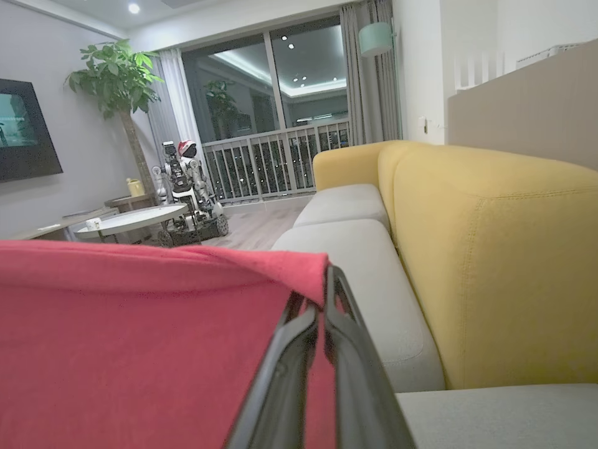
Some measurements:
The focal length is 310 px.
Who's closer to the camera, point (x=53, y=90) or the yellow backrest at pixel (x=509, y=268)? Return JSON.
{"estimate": "yellow backrest at pixel (x=509, y=268)"}
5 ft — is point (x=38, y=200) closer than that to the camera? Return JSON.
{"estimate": false}
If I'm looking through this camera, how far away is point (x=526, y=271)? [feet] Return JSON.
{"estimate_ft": 1.6}
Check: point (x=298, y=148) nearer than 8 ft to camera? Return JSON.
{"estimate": false}
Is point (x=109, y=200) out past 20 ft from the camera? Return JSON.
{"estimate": false}
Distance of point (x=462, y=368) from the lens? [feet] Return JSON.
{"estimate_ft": 1.9}
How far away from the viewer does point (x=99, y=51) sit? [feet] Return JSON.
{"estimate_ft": 9.7}
